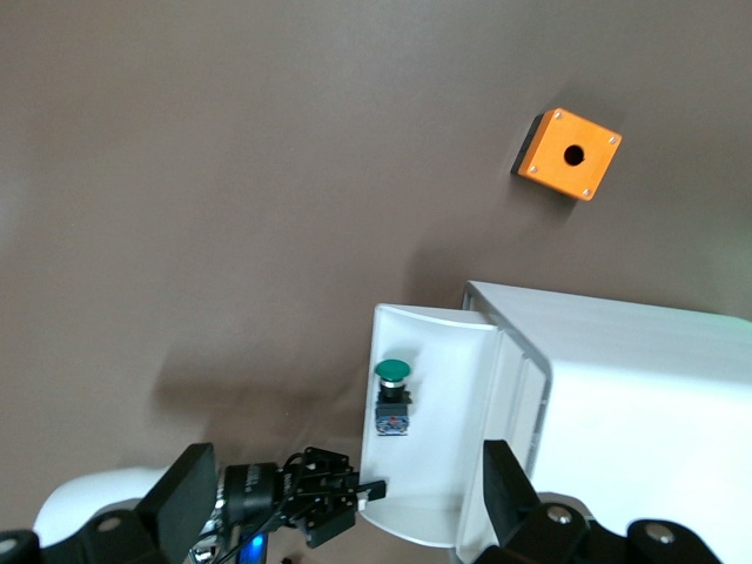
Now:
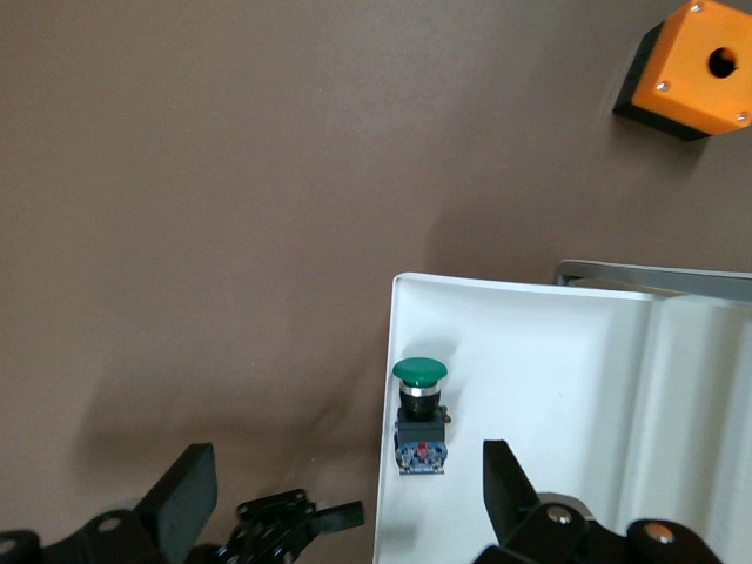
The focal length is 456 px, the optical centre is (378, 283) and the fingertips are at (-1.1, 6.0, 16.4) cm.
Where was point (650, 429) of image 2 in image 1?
[493, 408]
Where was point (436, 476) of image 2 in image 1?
[401, 437]
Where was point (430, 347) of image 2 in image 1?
[401, 352]
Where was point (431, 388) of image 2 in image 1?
[400, 382]
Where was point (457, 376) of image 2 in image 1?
[415, 371]
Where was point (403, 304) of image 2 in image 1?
[383, 324]
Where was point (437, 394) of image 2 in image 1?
[404, 385]
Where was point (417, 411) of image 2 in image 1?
[390, 396]
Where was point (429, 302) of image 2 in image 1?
[401, 323]
